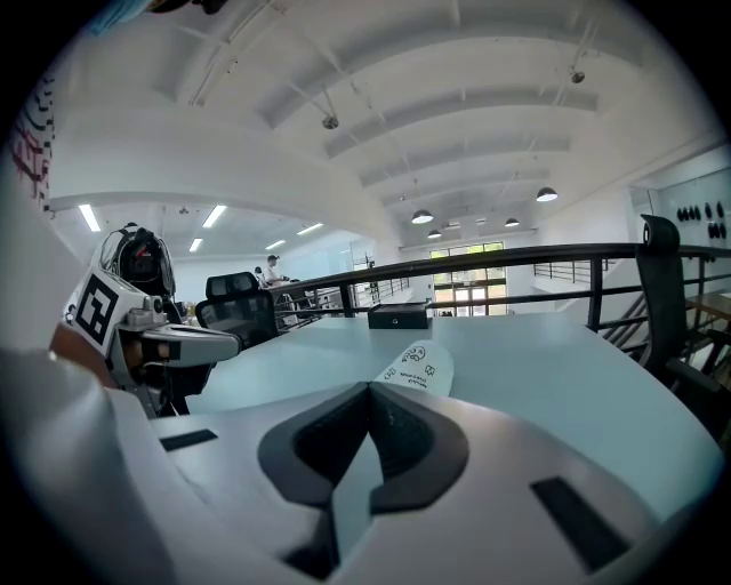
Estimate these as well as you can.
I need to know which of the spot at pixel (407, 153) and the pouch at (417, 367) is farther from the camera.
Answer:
spot at pixel (407, 153)
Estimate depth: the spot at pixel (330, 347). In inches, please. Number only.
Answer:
23.4
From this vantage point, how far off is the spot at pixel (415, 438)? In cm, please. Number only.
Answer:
6.1
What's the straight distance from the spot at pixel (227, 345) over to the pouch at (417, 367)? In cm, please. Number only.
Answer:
28.4
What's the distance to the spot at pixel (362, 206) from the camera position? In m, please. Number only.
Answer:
4.570
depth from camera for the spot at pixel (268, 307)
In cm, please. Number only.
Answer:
116.3
